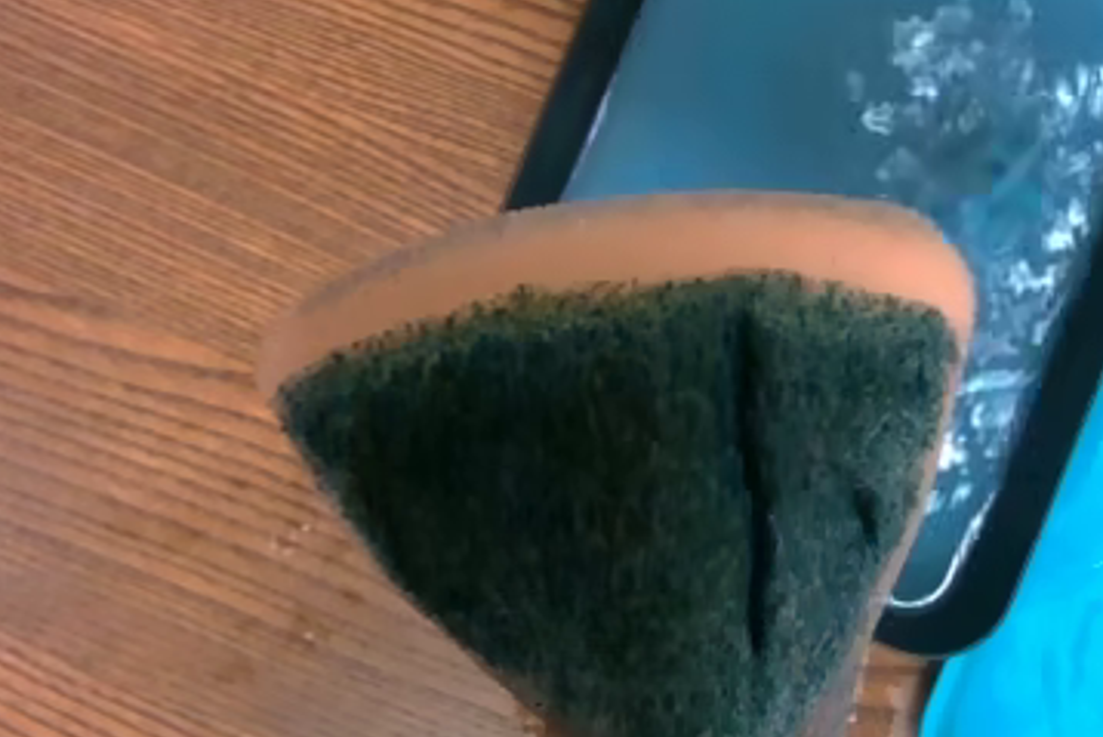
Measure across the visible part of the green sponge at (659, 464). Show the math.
True span: about 4.2 cm
Endpoints: (472, 653), (835, 288)
Apparent span = sqrt((835 - 472)^2 + (653 - 288)^2) = 515 px
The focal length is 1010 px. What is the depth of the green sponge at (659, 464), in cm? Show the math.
Depth = focal length * true span / apparent span = 1010 * 4.2 / 515 = 8.2 cm
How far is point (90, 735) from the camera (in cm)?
34.3
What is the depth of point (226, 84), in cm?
33.9
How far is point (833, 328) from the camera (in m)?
0.077
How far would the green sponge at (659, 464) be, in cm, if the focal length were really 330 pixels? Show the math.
Depth = focal length * true span / apparent span = 330 * 4.2 / 515 = 2.7 cm
